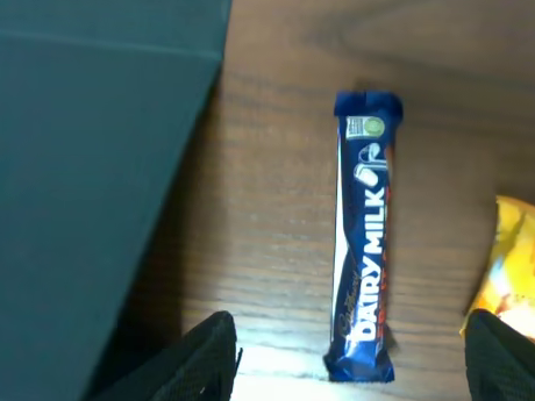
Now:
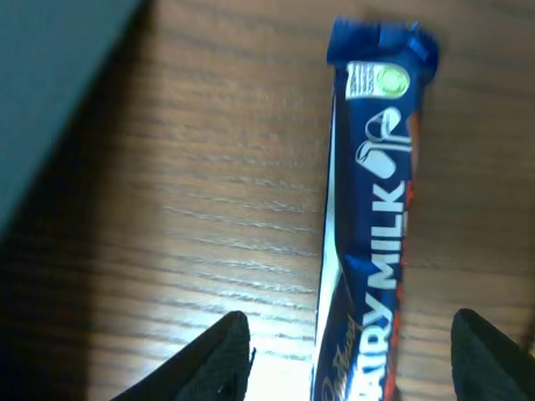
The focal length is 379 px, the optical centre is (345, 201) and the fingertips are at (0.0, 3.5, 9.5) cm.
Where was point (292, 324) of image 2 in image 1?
[316, 286]
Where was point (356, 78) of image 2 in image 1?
[352, 125]
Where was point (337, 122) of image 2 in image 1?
[341, 152]
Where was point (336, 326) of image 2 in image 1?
[346, 280]
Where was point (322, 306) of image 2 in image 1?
[336, 271]
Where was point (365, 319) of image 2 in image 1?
[363, 272]
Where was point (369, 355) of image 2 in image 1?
[367, 294]
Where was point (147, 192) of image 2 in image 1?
[217, 202]
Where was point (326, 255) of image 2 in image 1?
[337, 237]
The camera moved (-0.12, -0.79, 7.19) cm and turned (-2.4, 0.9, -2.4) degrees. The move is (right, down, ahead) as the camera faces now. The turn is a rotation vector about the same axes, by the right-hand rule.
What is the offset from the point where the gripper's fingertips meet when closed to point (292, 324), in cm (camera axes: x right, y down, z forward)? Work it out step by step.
Match in image 1: (316, 286)
Lens distortion: small
Without the rotation = (316, 286) rotated by (2.4, -0.9, 2.4) degrees = (307, 268)
Parallax in y = 268 - 324 = -56 px
Pixels from centre = 268 - 201 = 67 px
Depth = (focal length * move down - pixels from centre * move ahead) / parallax = (379 * (-0.79) - 67 * 7.19) / (-56) = (-299.41 - 481.73) / (-56) = -781.14 / (-56) = 13.9 cm
Right of the camera = (x - centre x) * depth / focal length = (292 - 345) * 13.9 / 379 = -1.9 cm
Down from the camera = (y - centre y) * depth / focal length = (324 - 201) * 13.9 / 379 = 4.5 cm
Offset = (right, down, depth) - fingertips = (-1.9, 4.5, 13.9) - (0.0, 3.5, 9.5) = (-1.9, 1.0, 4.4) cm
If I closed now, would that point be between the fingertips? no
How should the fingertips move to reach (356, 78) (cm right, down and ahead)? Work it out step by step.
Match in image 1: (352, 125)
Lens distortion: small
Without the rotation = (352, 125) rotated by (2.4, -0.9, 2.4) degrees = (350, 109)
Parallax in y = 109 - 78 = 31 px
Pixels from centre = 109 - 201 = -92 px
Depth = (focal length * move down - pixels from centre * move ahead) / parallax = (379 * (-0.79) - (-92) * 7.19) / 31 = (-299.41 - (-661.48)) / 31 = 362.07 / 31 = 11.7 cm
Right of the camera = (x - centre x) * depth / focal length = (356 - 345) * 11.7 / 379 = 0.3 cm
Down from the camera = (y - centre y) * depth / focal length = (78 - 201) * 11.7 / 379 = -3.8 cm
Offset = (right, down, depth) - fingertips = (0.3, -3.8, 11.7) - (0.0, 3.5, 9.5) = (0.3, -7.3, 2.2) cm
If I closed now, would that point be between the fingertips? no
